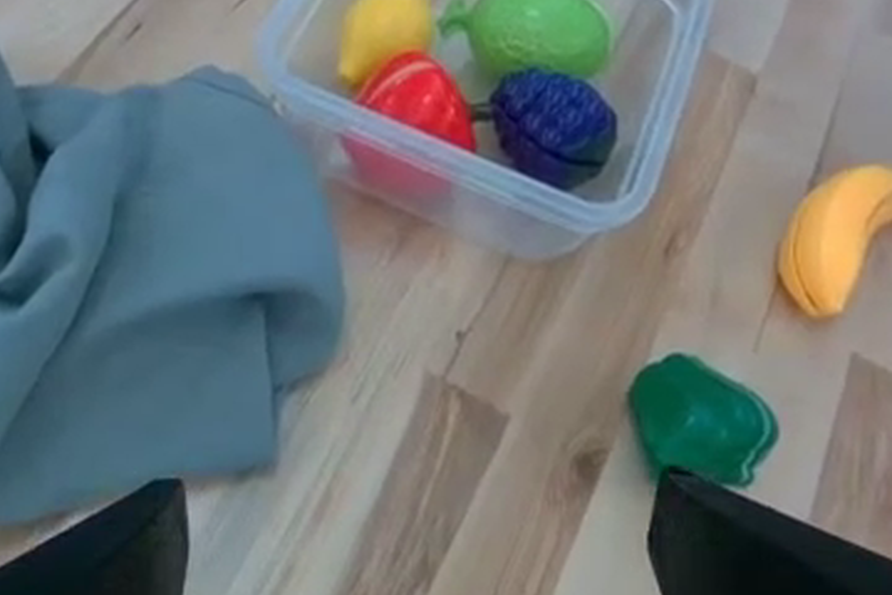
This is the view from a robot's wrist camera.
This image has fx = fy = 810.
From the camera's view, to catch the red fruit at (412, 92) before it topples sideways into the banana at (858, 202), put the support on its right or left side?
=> right
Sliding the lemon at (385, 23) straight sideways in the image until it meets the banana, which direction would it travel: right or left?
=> right
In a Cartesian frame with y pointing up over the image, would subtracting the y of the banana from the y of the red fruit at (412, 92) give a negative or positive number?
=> positive
